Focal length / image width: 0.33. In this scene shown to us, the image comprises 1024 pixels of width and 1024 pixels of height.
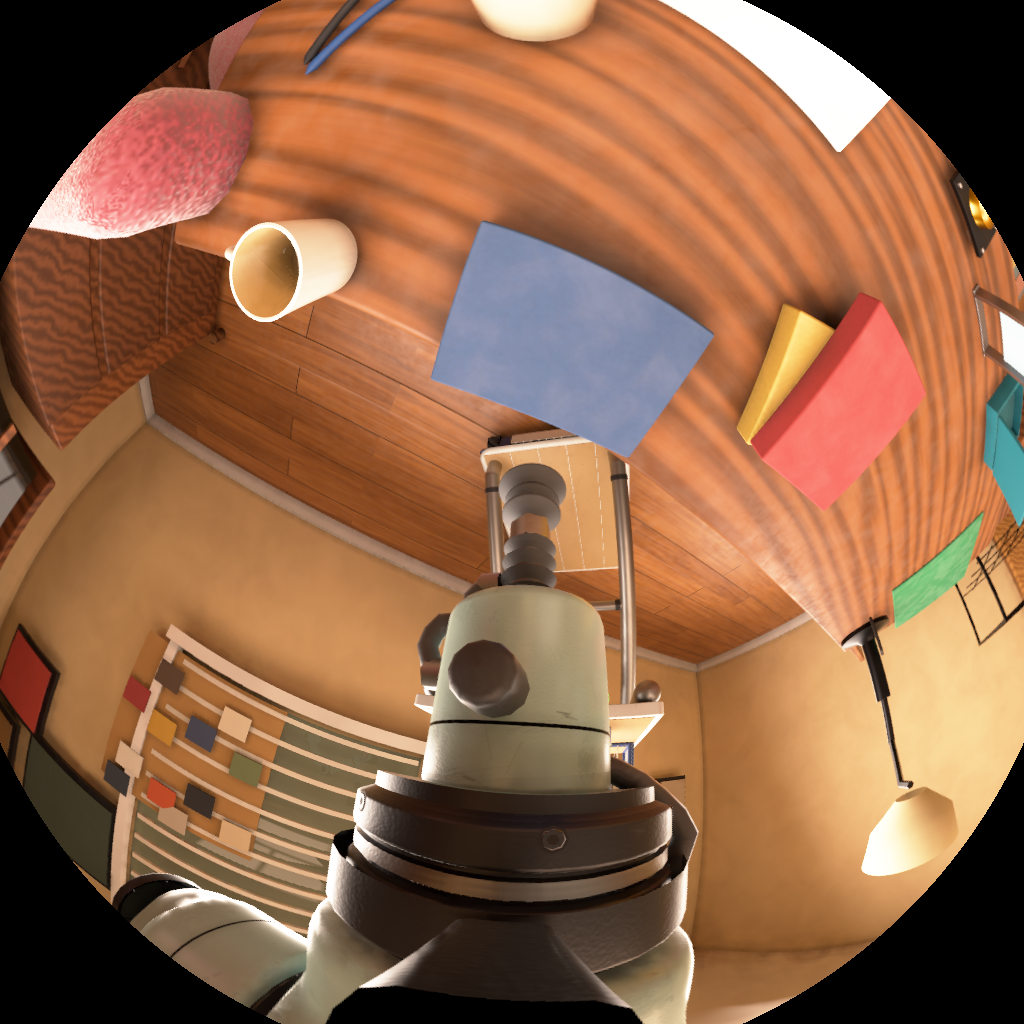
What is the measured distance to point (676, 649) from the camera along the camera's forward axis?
8.224 ft

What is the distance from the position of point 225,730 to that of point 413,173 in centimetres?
171.0

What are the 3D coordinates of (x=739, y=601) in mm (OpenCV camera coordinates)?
(1564, 615, 1908)

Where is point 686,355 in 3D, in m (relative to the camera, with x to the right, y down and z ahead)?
(0.156, -0.140, 0.253)

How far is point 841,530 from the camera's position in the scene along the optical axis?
0.41 meters

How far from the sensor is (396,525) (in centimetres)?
172.3

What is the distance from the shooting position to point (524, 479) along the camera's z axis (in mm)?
116

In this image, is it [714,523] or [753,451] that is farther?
[714,523]

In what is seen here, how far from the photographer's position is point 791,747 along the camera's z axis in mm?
1495

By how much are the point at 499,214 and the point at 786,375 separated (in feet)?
1.01

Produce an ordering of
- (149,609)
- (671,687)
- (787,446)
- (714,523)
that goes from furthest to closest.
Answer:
(671,687), (149,609), (714,523), (787,446)

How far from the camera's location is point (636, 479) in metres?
1.32

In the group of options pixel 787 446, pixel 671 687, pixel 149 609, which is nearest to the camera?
pixel 787 446

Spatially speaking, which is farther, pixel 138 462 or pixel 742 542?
pixel 138 462

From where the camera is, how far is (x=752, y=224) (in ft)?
0.56

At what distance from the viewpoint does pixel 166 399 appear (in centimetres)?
120.6

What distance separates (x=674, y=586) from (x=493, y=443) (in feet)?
4.60

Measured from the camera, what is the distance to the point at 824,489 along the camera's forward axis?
28.1 centimetres

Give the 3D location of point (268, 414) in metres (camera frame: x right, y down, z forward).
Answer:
(-1.156, -0.463, 1.273)

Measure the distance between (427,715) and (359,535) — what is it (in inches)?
41.47

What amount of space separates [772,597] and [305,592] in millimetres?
2930

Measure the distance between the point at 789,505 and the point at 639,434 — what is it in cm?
30.6

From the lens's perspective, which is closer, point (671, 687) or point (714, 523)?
point (714, 523)
